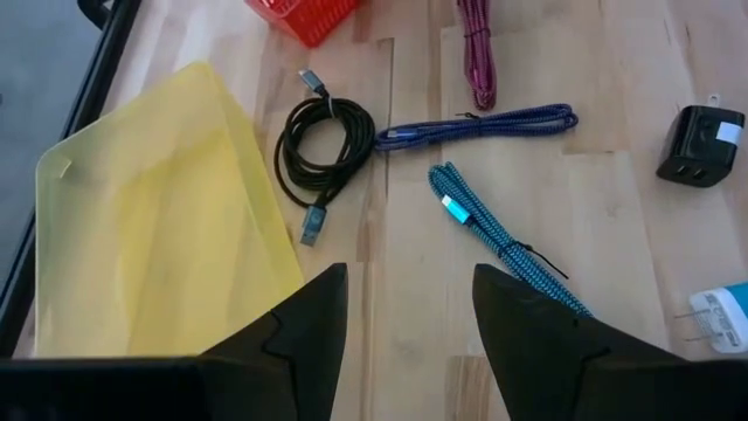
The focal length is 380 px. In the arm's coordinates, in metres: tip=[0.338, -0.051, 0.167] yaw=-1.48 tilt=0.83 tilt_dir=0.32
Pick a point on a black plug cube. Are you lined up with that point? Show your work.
Black plug cube: pixel (699, 151)
Going straight down, the gripper lands at: (451, 347)
Error right in the image ≈ 0.157 m
Error up in the image ≈ 0.100 m
Image right, in the arm's axes = (cos(yaw), sin(yaw)) = (cos(-1.48), sin(-1.48)) = (0.091, -0.996)
Image up, in the arm's axes = (-sin(yaw), cos(yaw)) = (0.996, 0.091)
Move = error right × image right + error up × image up = 0.157 × (0.091, -0.996) + 0.100 × (0.996, 0.091) = (0.114, -0.147) m
New position = tip + move = (0.338, -0.051) + (0.114, -0.147) = (0.452, -0.198) m
Length of the move = √(0.114² + (-0.147)²) = 0.186 m
Lined up (within 0.02 m)? 0.186 ≥ 0.02, so no
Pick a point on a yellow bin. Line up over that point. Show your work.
Yellow bin: pixel (167, 264)
Going straight down, the gripper lands at: (451, 347)
Error right in the image ≈ -0.249 m
Error up in the image ≈ 0.078 m
Image right, in the arm's axes = (cos(yaw), sin(yaw)) = (cos(-1.48), sin(-1.48)) = (0.091, -0.996)
Image up, in the arm's axes = (-sin(yaw), cos(yaw)) = (0.996, 0.091)
Move = error right × image right + error up × image up = -0.249 × (0.091, -0.996) + 0.078 × (0.996, 0.091) = (0.055, 0.255) m
New position = tip + move = (0.338, -0.051) + (0.055, 0.255) = (0.393, 0.204) m
Length of the move = √(0.055² + 0.255²) = 0.261 m
Lined up before the move (within 0.02 m)? 0.261 ≥ 0.02, so no
